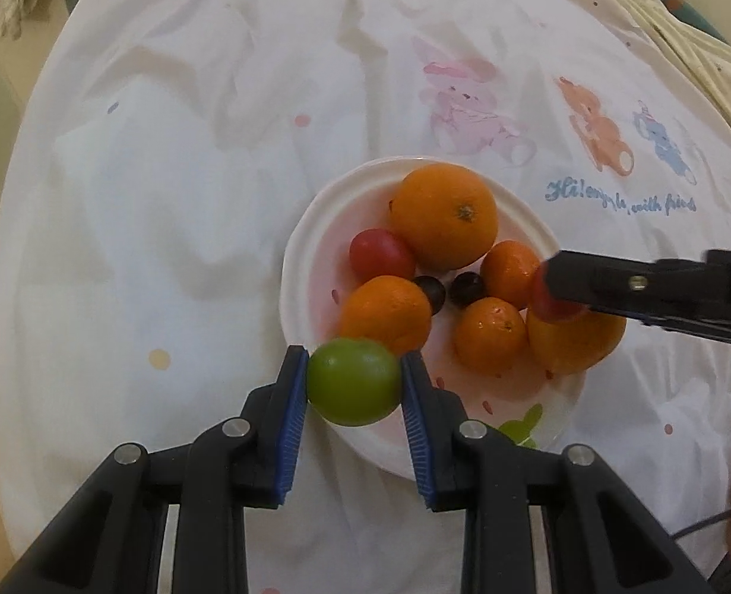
the green fruit located at (354,389) camera distance (metres):
0.111
the white cloth located at (208,136) camera distance (metres):
0.206
the white plate located at (300,237) camera distance (metres):
0.183
the small red fruit located at (380,255) camera distance (metres):
0.191
